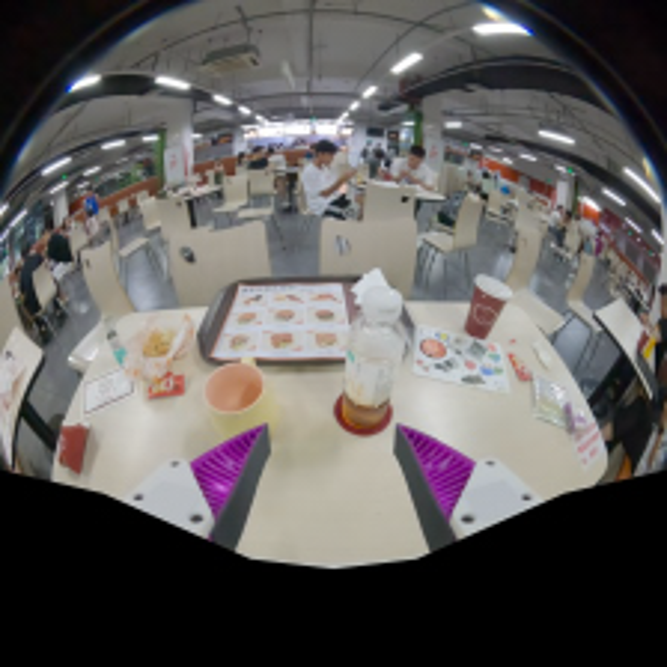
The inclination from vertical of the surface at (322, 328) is 89 deg.
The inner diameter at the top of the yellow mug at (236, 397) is 8.3cm.
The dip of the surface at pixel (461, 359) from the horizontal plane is 1 deg.
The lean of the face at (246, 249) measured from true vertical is 14 deg.
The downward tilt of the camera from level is 40 deg.
